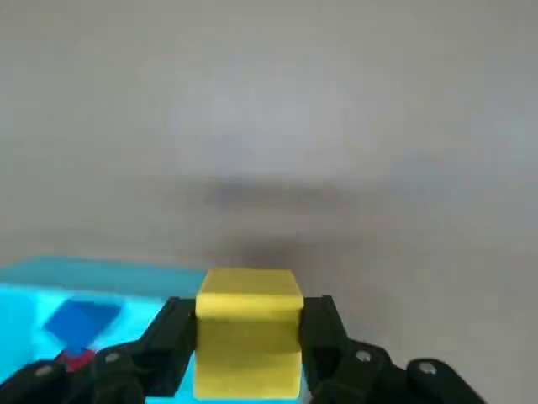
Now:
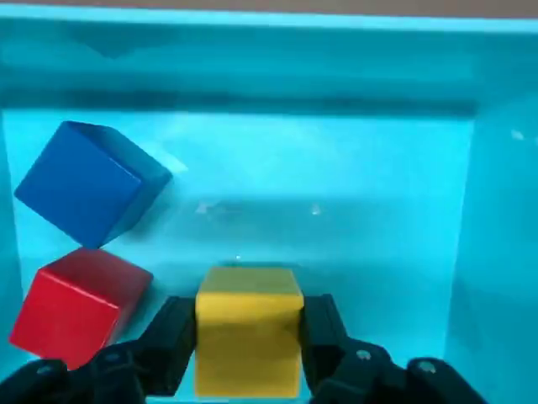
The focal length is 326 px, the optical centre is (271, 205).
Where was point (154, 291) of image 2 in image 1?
hidden
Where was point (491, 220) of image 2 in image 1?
hidden
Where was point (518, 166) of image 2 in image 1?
hidden
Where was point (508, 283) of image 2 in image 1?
hidden
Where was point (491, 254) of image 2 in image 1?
hidden
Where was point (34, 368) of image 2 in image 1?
on the gripper
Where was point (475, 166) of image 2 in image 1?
hidden
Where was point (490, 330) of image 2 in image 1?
out of view
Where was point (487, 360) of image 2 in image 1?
out of view
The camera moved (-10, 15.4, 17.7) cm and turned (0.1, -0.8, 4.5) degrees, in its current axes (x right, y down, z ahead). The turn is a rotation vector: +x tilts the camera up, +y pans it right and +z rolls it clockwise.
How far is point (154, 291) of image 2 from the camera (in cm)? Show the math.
Same point in image 1: hidden, so can't triangulate
Depth ≈ 22.4 cm
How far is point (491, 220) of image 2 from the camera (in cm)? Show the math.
Same point in image 1: hidden, so can't triangulate
Depth ≈ 19.2 cm
